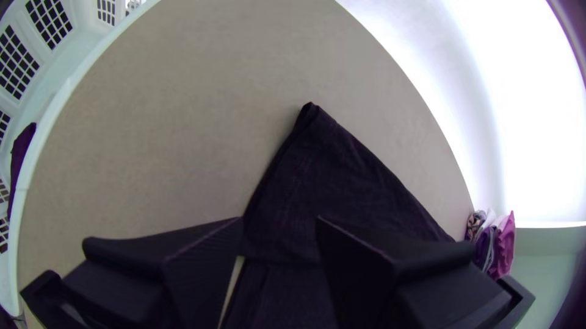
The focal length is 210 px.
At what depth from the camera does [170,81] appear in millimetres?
152

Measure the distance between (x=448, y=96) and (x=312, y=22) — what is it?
1.314 ft

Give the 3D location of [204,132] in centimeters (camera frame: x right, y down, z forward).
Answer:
(-6.0, -2.9, 16.3)

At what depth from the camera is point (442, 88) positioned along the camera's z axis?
0.361 meters

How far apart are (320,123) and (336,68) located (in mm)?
91

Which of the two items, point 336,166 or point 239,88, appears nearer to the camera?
point 239,88

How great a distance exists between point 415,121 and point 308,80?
23.5cm

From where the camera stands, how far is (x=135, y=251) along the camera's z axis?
42 mm

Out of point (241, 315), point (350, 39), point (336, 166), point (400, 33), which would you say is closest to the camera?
point (241, 315)

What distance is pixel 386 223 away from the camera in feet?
0.802

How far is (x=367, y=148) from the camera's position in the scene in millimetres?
231

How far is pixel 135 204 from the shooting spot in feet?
0.444

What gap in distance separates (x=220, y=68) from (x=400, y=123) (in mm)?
270

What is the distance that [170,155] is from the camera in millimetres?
151

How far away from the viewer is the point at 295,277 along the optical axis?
18.8 cm

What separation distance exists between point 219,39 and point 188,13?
0.165ft

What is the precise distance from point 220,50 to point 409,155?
0.999ft

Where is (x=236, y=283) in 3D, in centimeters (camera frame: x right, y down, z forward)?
(-3.7, 10.3, 16.5)

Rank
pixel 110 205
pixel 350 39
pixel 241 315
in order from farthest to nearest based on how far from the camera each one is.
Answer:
pixel 350 39, pixel 241 315, pixel 110 205

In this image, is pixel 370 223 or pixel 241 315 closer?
pixel 241 315

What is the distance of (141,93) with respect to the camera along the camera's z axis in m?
0.140

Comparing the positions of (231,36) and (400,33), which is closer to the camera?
(231,36)

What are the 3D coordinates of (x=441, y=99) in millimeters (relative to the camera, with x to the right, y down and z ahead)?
(407, -174, 389)
